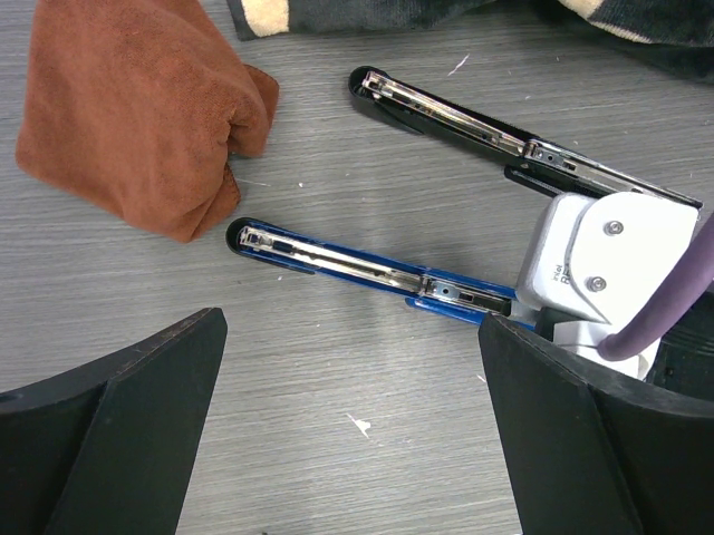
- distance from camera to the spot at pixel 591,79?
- 14.1 in
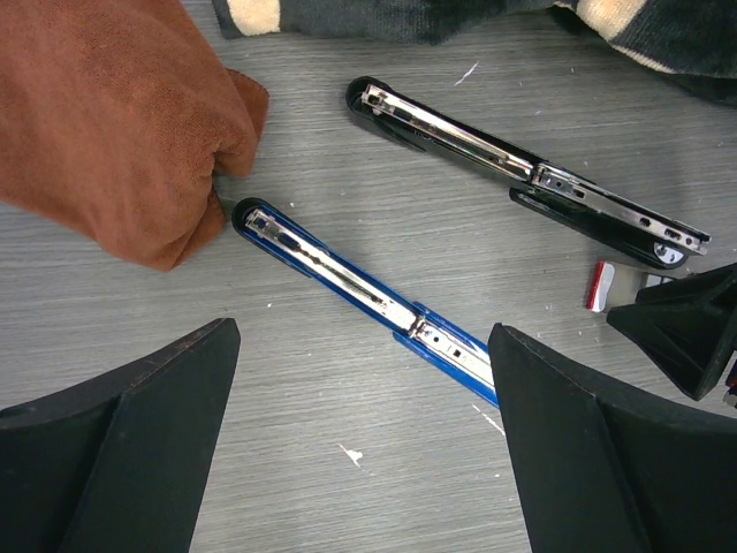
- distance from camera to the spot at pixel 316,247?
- 11.7 in
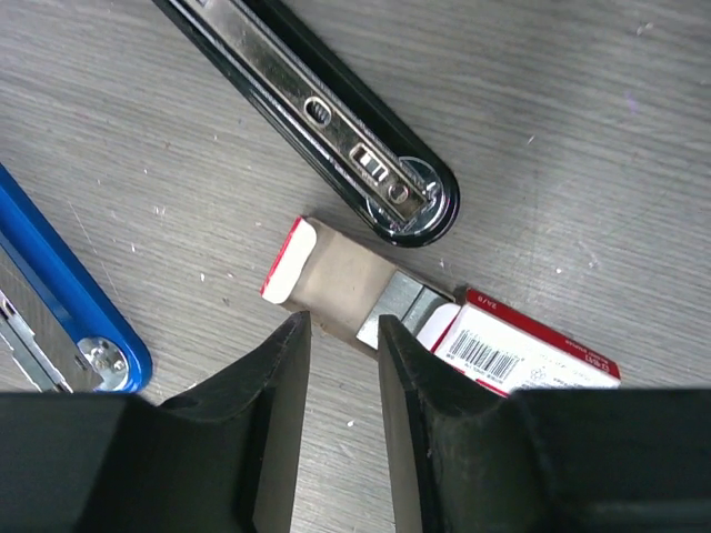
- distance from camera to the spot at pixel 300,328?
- 5.0 in
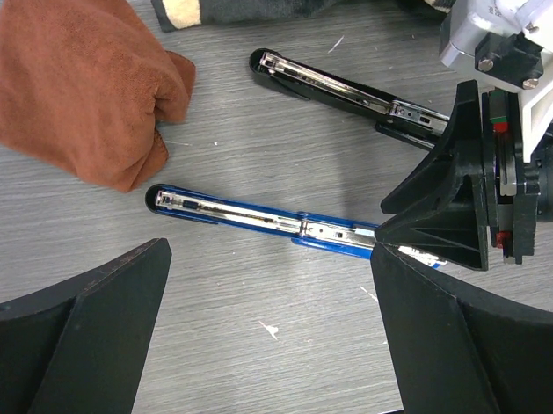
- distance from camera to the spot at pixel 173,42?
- 13.3 in
